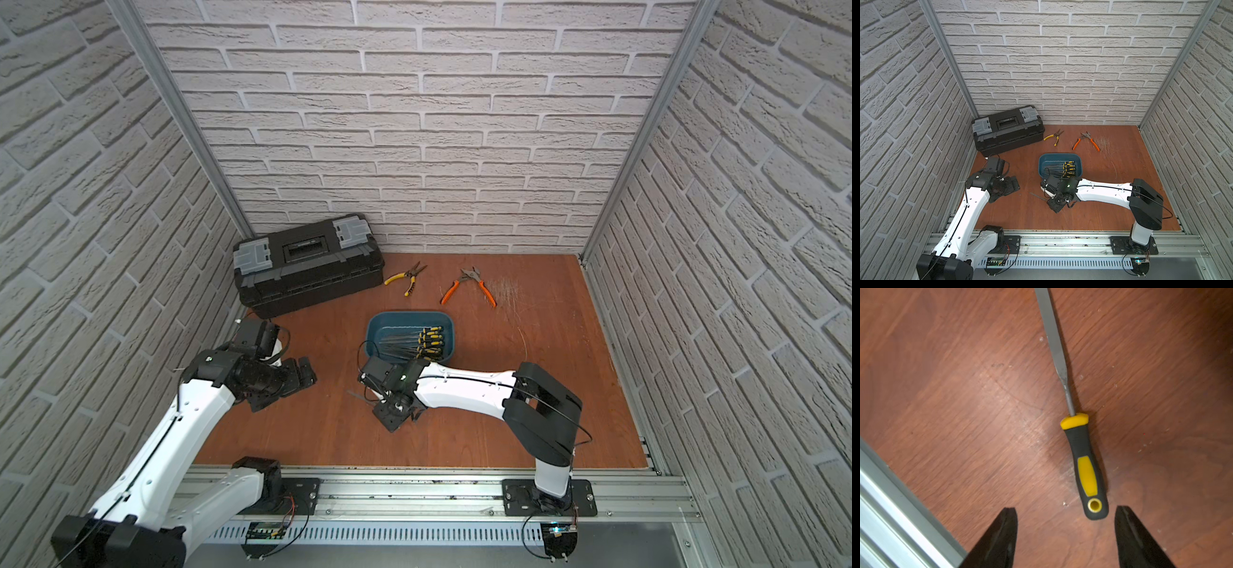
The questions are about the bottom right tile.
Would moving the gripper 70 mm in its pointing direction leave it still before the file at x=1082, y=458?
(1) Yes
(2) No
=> 2
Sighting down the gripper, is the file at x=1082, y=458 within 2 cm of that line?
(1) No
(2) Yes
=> 2
